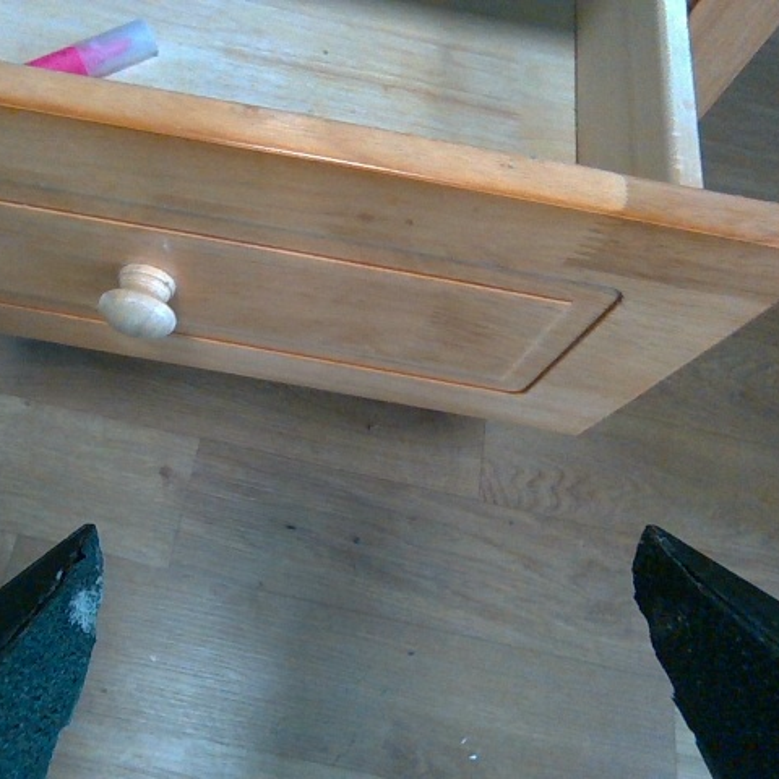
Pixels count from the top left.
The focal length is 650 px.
gripper-frame vertical shift to the drawer at (424, 203) (centimetres; count up as positive) = 3.0
gripper-frame vertical shift to the pink marker at (129, 44) (centimetres; use signs: + is up) = 6.3
the drawer at (424, 203) offset left or right (centimetres; use signs: + is right) = 2.2
L/R of the pink marker at (129, 44) w.r.t. gripper = left
